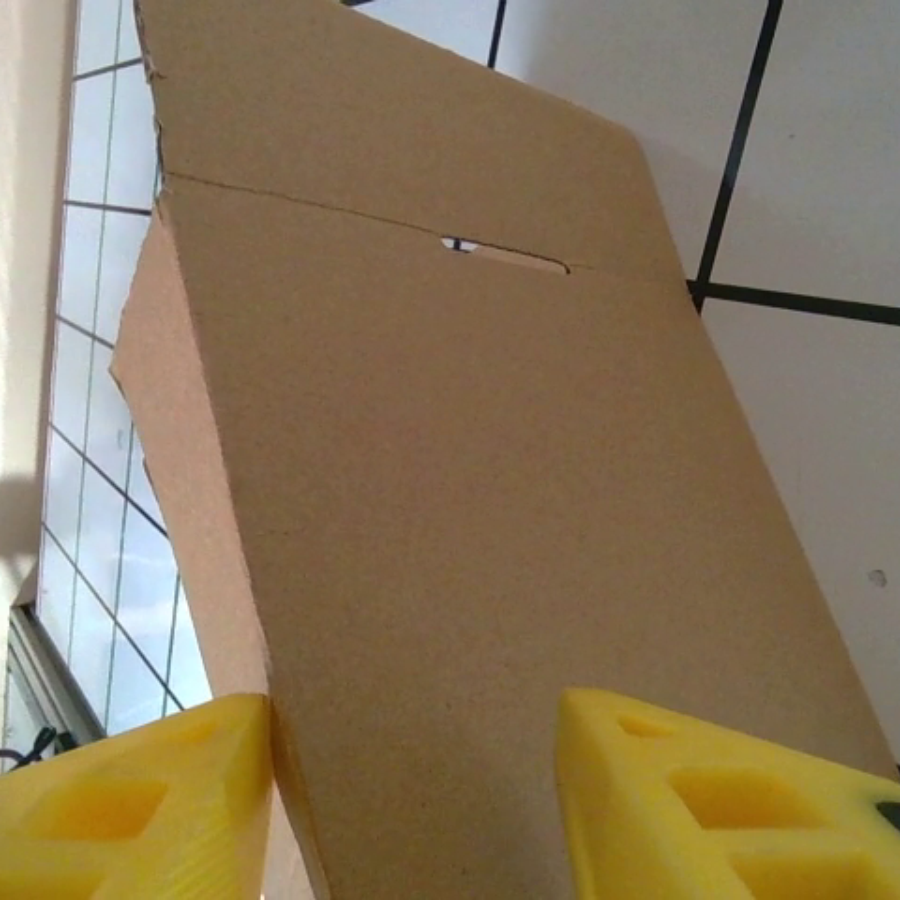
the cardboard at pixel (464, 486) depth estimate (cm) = 12.0
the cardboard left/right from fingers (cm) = right 0.8
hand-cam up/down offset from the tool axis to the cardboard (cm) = up 1.5
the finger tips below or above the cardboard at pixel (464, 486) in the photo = below
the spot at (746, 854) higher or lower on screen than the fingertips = lower
